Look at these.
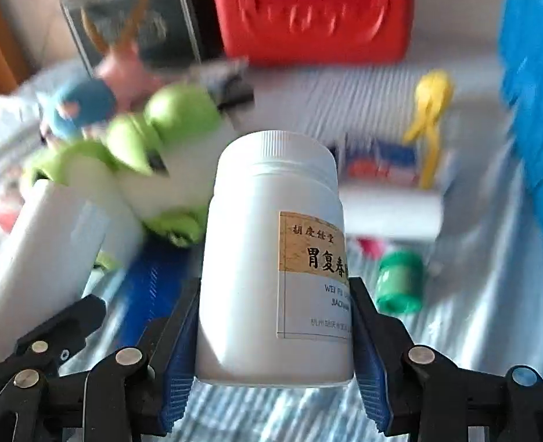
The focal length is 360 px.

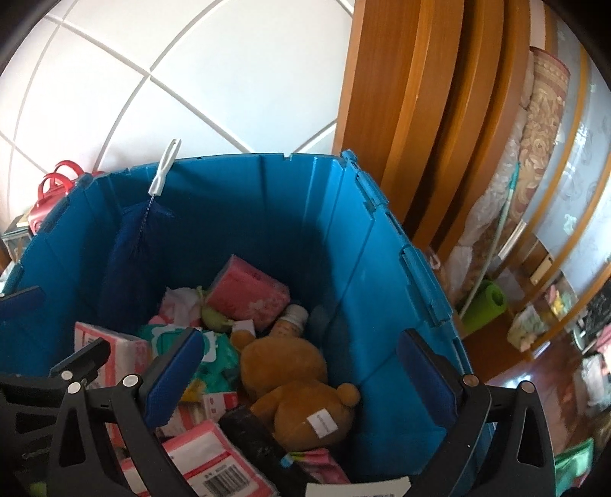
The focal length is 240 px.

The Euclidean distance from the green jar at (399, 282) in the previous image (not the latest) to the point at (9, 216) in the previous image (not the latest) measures 42.5 centimeters.
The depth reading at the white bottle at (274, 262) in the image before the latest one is 9.6 centimeters.
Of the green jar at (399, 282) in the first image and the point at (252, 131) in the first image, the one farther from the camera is the point at (252, 131) in the first image.
